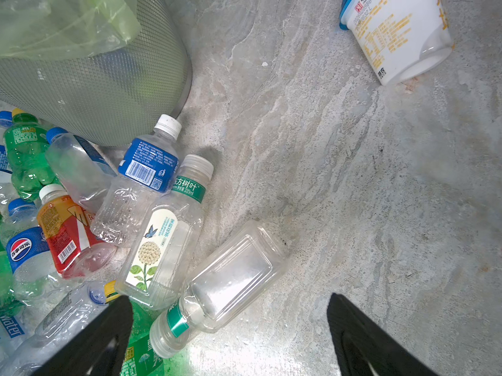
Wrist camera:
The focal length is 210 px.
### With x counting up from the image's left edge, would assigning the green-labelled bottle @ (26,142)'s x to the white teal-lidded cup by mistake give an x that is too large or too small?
too small

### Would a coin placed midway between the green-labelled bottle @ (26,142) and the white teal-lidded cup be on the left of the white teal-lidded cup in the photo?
yes

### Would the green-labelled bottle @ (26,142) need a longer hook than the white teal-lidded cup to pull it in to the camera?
yes

